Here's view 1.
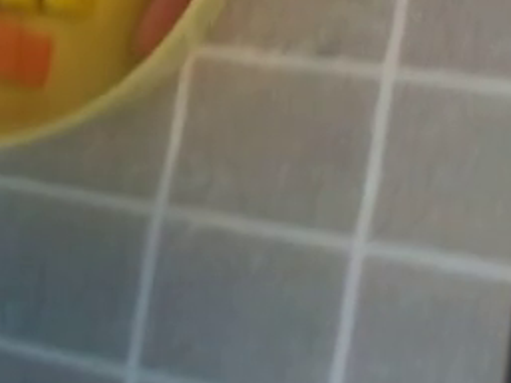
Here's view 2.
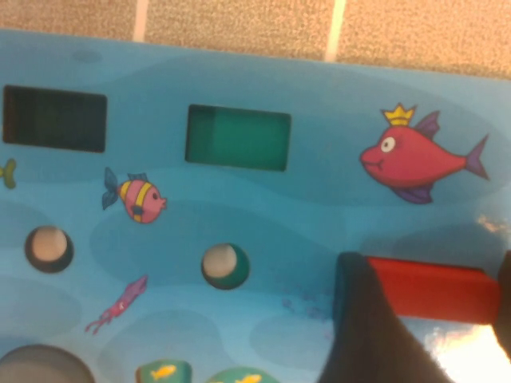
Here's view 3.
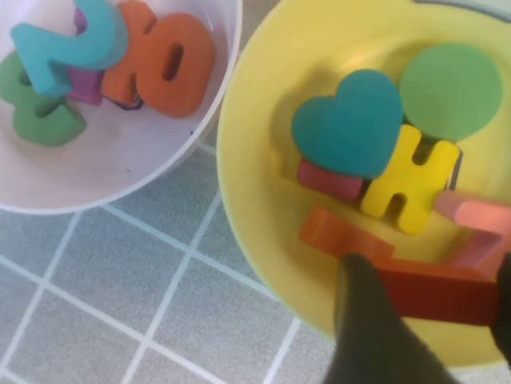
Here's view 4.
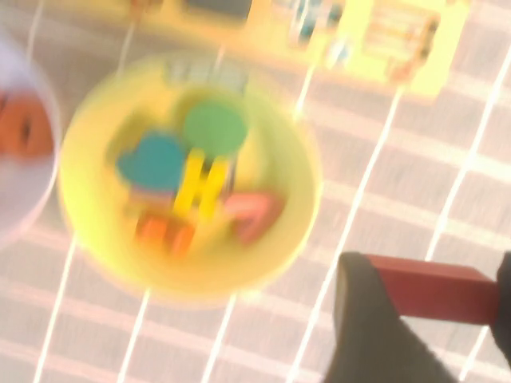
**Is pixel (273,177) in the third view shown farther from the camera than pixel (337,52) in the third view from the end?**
Yep

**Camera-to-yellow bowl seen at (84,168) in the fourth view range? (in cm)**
23.4 cm

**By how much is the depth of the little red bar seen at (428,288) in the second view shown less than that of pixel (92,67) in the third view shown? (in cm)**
6.1 cm

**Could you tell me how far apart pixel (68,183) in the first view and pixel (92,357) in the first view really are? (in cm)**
4.3 cm

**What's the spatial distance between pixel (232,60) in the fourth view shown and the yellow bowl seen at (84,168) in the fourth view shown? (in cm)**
9.6 cm

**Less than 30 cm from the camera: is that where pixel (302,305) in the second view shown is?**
Yep

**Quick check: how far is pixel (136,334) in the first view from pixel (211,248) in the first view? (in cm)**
2.8 cm

